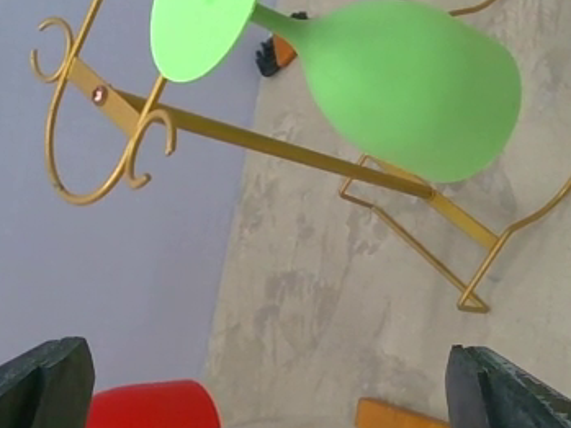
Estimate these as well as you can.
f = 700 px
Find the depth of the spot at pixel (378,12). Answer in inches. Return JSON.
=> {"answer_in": 12.6}
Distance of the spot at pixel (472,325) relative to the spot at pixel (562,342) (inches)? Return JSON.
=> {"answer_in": 2.9}
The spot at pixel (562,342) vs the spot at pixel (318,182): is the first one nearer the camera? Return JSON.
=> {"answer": true}
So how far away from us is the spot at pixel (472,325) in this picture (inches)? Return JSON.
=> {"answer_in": 21.2}
